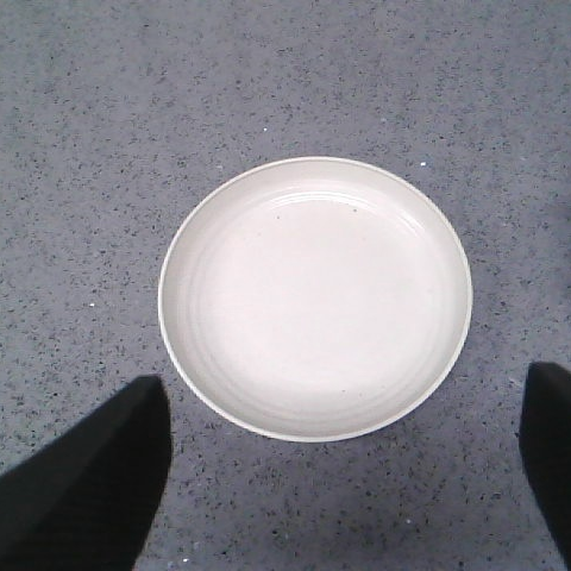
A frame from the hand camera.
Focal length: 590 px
finger-to-white plate seen at (314,302) gap - 26.4cm
